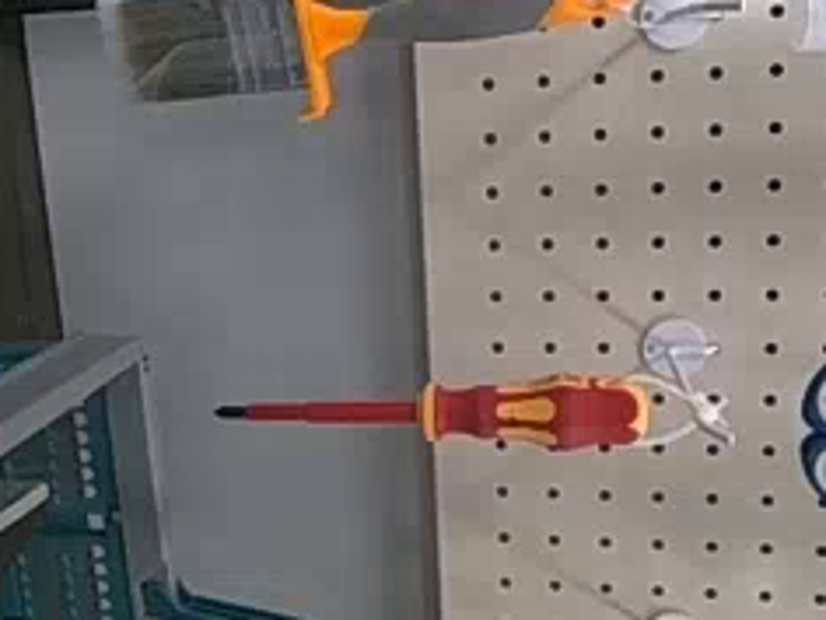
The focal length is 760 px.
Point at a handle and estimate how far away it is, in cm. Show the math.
Pixel: (565, 411)
Endpoints: (421, 413), (649, 413)
Apparent span = 649 − 421 = 228 px
Physical span ≈ 10.0 cm
Distance = focal length × physical span ÷ apparent span = 760 × 10.0 ÷ 228 = 33.3 cm
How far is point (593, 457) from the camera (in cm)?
42.6
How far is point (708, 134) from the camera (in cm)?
39.1
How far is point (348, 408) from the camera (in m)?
0.354
